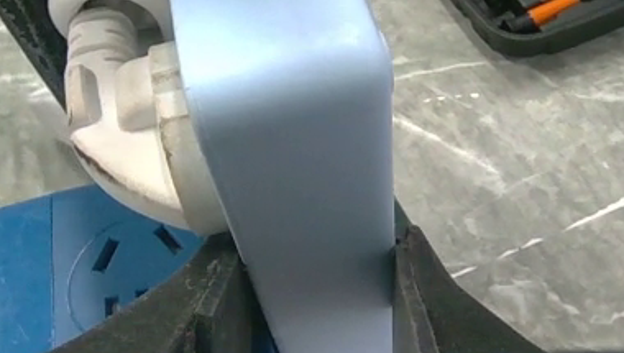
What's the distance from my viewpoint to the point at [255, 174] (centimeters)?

9.9 cm

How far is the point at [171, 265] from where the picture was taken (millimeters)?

156 mm

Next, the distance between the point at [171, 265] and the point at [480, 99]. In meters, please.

0.315 m

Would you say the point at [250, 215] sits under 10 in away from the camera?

yes

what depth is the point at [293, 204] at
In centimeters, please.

10.6 cm

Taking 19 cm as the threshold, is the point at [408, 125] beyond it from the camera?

yes

